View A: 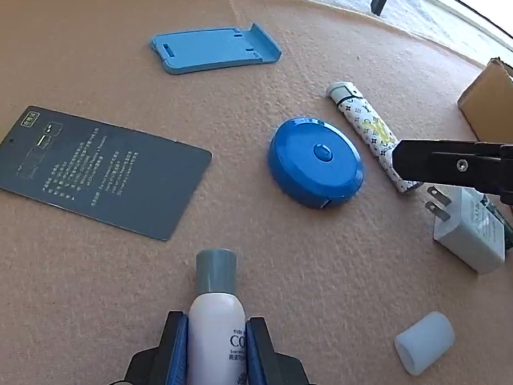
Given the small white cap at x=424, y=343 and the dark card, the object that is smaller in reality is the small white cap.
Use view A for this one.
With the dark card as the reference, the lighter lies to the right in the picture.
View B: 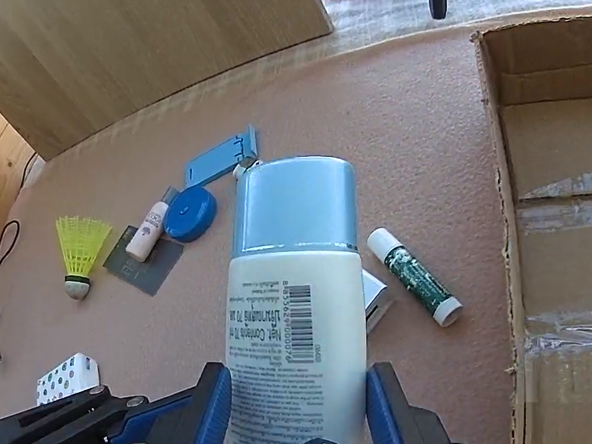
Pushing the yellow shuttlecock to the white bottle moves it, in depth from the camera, closer
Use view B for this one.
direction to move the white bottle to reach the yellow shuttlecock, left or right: left
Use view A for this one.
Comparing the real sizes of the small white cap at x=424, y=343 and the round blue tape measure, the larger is the round blue tape measure.
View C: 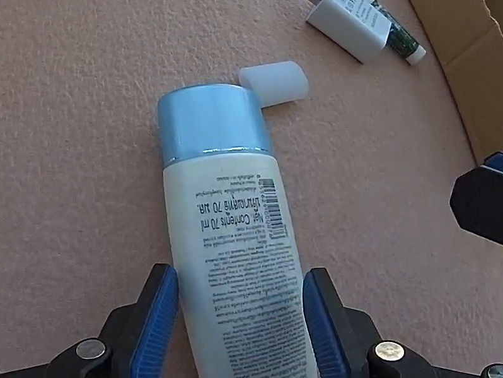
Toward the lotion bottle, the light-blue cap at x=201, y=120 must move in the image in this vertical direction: down.
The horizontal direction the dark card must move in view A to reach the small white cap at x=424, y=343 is right.
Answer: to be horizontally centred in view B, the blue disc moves right.
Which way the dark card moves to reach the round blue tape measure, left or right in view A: right.
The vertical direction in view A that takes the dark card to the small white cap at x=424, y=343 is down.
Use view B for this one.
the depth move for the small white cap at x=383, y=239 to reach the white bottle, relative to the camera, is closer
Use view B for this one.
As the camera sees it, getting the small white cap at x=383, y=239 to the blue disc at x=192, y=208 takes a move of 137 millimeters to the left, 32 millimeters up and 101 millimeters forward.
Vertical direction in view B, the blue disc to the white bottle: down.
